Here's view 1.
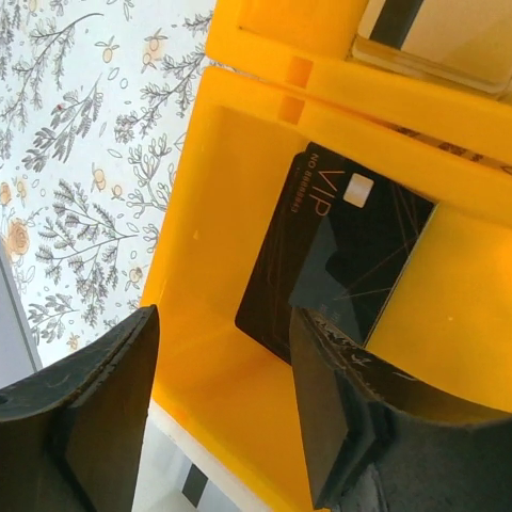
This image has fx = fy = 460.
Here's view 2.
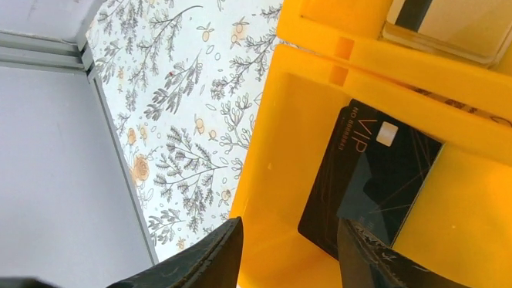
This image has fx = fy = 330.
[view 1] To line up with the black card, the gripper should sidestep right.
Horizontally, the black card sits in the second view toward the right.
